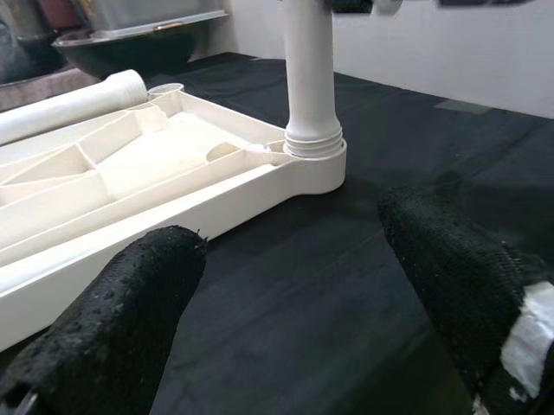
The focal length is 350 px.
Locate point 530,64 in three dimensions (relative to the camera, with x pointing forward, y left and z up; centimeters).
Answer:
(36.1, -26.0, 14.8)

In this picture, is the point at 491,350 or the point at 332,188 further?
the point at 332,188

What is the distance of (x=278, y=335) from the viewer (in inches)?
6.91

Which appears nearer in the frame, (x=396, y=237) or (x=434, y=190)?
(x=396, y=237)

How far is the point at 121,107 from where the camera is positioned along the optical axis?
39.9cm

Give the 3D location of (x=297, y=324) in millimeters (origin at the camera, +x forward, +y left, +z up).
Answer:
(180, -9, -60)

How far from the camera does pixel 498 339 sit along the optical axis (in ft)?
0.198

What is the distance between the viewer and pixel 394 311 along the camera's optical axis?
18.0cm

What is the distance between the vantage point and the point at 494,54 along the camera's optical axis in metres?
0.382

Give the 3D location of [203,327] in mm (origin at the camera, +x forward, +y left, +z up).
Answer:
(186, 40, -63)

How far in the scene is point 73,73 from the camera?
0.835m

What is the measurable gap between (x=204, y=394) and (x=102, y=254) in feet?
0.306

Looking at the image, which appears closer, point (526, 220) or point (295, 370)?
point (295, 370)

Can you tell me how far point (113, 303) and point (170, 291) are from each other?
18mm

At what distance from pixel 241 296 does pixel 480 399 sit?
0.483 feet

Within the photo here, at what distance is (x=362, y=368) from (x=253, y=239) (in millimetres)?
107

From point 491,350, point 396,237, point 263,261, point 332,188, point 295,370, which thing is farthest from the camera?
point 332,188

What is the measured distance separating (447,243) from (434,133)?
295 mm

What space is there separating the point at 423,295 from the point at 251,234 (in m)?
0.168

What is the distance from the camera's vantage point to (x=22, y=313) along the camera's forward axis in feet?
0.581

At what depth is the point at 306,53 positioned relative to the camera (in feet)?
0.730

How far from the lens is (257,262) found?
21.9 centimetres

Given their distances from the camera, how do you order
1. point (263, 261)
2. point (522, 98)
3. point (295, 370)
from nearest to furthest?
point (295, 370), point (263, 261), point (522, 98)
